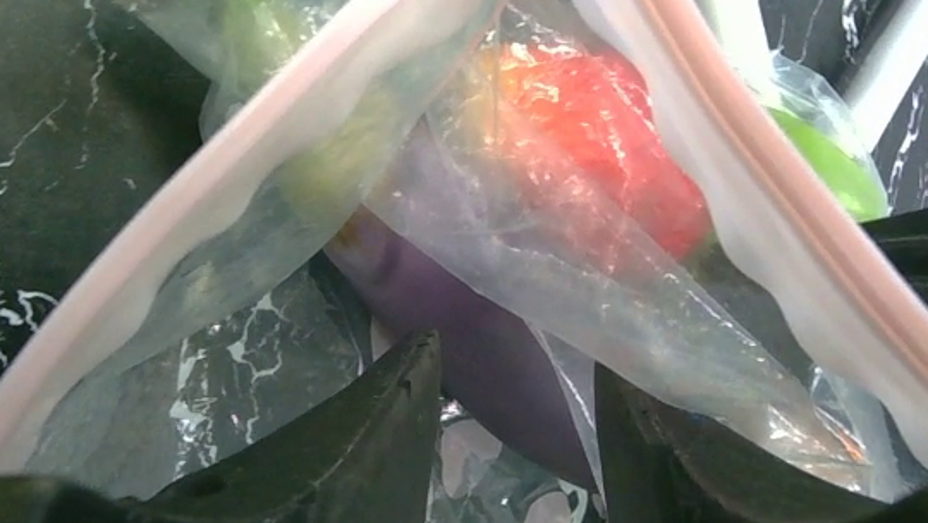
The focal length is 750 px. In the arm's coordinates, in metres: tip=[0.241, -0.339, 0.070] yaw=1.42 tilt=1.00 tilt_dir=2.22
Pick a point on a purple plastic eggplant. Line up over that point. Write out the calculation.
Purple plastic eggplant: pixel (402, 284)
Spot straight below the gripper: (460, 338)
Gap right in the picture ≈ -0.006 m
Gap up in the picture ≈ 0.011 m
Picture right, in the arm's axes = (cos(yaw), sin(yaw)) = (cos(1.42), sin(1.42)) = (0.150, 0.989)
Picture up, in the arm's axes = (-sin(yaw), cos(yaw)) = (-0.989, 0.150)
Move = gap right * picture right + gap up * picture up = -0.006 * (0.150, 0.989) + 0.011 * (-0.989, 0.150) = (-0.012, -0.004) m
Target = tip + move = (0.241, -0.339) + (-0.012, -0.004) = (0.229, -0.343) m
Length of the move = sqrt((-0.012)^2 + (-0.004)^2) = 0.013 m
Lined up before the move (within 0.02 m)? 0.013 < 0.02, so yes
